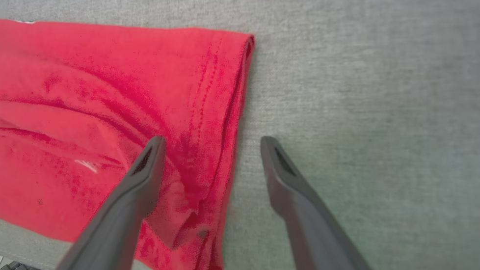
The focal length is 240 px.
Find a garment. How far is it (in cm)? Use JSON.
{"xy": [38, 100], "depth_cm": 14.6}
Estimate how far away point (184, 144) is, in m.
0.12
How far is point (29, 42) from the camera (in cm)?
15.3
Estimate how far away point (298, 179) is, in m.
0.08
